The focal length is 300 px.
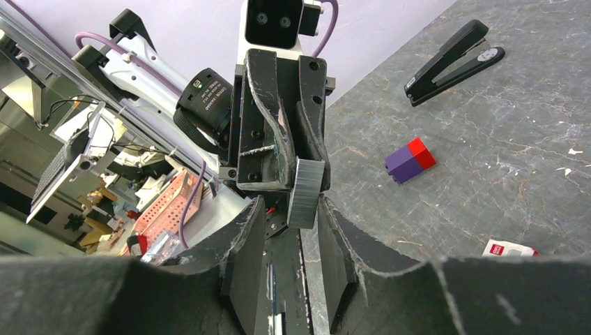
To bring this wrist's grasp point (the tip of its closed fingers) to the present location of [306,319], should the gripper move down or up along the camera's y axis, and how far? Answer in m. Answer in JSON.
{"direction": "down", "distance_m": 0.184}

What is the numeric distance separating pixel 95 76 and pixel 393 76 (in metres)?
0.549

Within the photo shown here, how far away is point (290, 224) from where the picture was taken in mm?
144

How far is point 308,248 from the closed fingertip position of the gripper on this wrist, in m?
0.358

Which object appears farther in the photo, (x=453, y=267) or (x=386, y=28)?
(x=386, y=28)

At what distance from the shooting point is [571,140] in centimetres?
31.3

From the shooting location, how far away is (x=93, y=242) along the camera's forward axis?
5046 mm

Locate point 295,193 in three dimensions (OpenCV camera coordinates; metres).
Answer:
(0.001, 0.012, 0.139)

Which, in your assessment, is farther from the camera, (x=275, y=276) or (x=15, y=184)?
(x=15, y=184)

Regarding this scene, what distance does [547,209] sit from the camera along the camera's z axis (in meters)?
0.287

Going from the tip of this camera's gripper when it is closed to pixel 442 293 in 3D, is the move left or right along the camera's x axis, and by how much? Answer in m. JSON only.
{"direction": "right", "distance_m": 0.018}

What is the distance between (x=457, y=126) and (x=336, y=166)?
22.0cm

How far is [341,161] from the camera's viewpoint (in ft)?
1.910

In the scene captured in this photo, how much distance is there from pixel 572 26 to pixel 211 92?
0.485 metres

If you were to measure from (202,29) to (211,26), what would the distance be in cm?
2.4

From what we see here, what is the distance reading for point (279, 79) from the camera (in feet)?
0.719

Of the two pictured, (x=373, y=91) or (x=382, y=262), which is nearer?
(x=382, y=262)

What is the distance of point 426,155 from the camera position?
41.0cm

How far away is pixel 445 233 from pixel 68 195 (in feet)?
17.647

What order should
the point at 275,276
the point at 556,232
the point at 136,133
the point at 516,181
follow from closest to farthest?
the point at 556,232 → the point at 516,181 → the point at 275,276 → the point at 136,133

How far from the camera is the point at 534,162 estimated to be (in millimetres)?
324

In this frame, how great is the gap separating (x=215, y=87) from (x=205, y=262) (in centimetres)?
24.6

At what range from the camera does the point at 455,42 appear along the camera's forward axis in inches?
18.16

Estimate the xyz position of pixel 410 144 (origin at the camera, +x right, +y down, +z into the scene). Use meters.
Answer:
(0.165, -0.034, 0.429)

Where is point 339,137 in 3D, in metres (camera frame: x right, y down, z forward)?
(0.096, -0.065, 0.644)

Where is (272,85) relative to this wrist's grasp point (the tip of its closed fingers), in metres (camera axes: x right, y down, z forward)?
(-0.012, -0.071, 0.047)

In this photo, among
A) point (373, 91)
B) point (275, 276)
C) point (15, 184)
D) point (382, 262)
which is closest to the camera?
point (382, 262)
